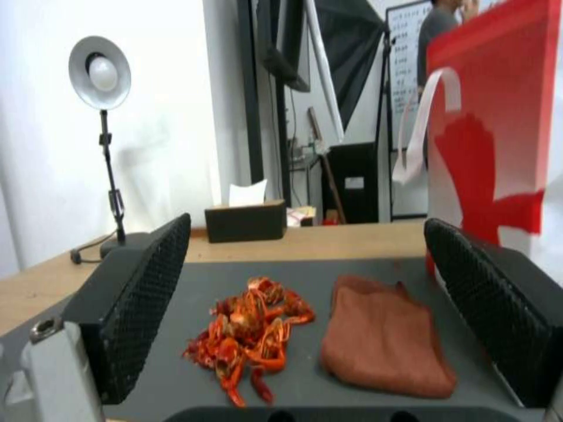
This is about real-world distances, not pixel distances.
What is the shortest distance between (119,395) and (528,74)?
1.086 ft

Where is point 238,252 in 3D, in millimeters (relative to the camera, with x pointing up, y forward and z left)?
(-77, 776, 119)

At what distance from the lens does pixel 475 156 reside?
31.5cm

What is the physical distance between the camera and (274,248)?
776 millimetres

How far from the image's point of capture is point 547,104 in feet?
0.764

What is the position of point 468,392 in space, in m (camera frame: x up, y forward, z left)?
(-0.142, 0.302, -0.197)

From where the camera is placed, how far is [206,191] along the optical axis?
96.6 cm

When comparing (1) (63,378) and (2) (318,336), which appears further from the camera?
(2) (318,336)

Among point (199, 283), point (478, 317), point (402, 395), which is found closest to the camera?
point (478, 317)

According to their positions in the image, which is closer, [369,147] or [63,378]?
[63,378]

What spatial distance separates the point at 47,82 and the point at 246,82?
0.709 m

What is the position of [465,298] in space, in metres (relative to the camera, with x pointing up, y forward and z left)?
(-0.022, 0.099, -0.064)

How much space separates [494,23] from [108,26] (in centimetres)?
107.0

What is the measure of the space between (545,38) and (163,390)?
1.522ft

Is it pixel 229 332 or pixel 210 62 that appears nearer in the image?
pixel 229 332

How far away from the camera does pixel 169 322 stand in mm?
491

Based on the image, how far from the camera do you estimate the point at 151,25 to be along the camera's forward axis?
35.79 inches

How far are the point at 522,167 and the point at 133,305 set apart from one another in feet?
1.052

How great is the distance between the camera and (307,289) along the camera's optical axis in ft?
1.805

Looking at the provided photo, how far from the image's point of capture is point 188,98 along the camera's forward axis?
930 millimetres

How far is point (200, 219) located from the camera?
3.229 ft

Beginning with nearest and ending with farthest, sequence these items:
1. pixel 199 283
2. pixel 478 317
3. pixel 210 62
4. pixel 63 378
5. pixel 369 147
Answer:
pixel 63 378 < pixel 478 317 < pixel 199 283 < pixel 210 62 < pixel 369 147

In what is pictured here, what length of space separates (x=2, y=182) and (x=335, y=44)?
1.462m
